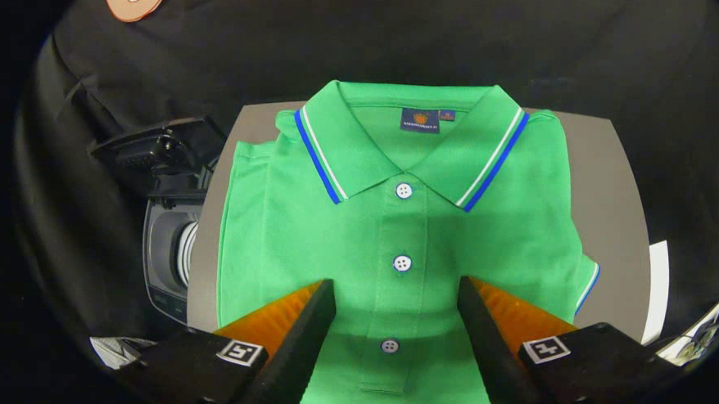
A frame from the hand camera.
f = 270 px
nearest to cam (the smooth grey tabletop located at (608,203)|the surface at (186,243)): The smooth grey tabletop located at (608,203)
